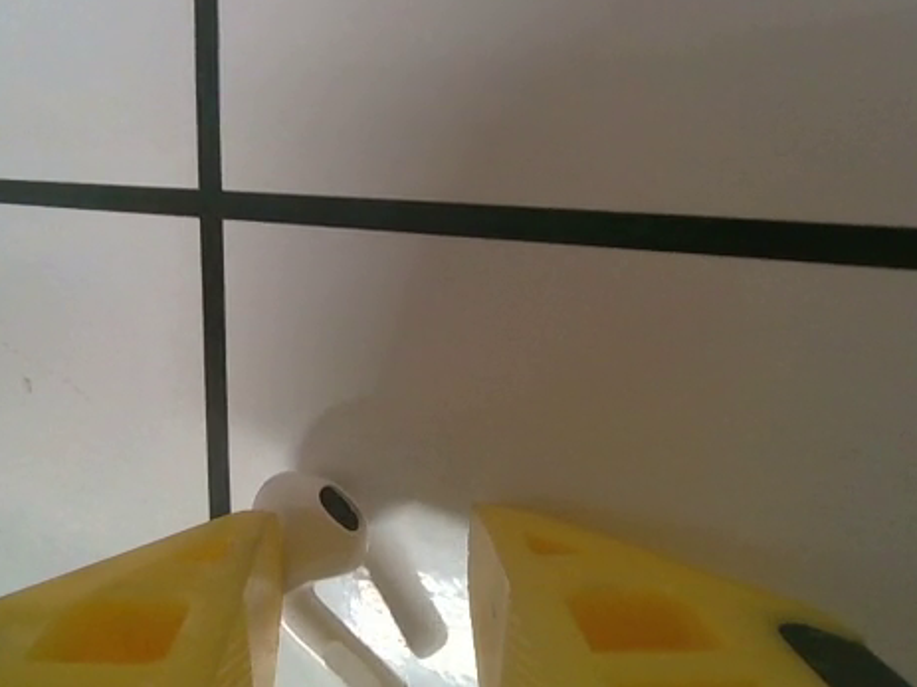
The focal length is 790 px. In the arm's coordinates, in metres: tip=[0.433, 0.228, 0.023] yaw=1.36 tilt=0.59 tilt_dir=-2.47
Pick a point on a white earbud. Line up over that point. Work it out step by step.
White earbud: at (325, 527)
Spot straight below the gripper: (406, 519)
Error right in the image: about -0.008 m
Error up in the image: about 0.000 m
Image right, in the arm's axes = (cos(yaw), sin(yaw)) = (cos(1.36), sin(1.36)) = (0.209, 0.978)
Image up, in the arm's axes = (-sin(yaw), cos(yaw)) = (-0.978, 0.209)
Move = error right * image right + error up * image up = -0.008 * (0.209, 0.978) + 0.000 * (-0.978, 0.209) = (-0.002, -0.008) m
Goal = tip + move = (0.433, 0.228) + (-0.002, -0.008) = (0.431, 0.220) m
Distance to move = sqrt((-0.002)^2 + (-0.008)^2) = 0.008 m
Lined up already (within 0.02 m)? 0.008 < 0.02, so yes
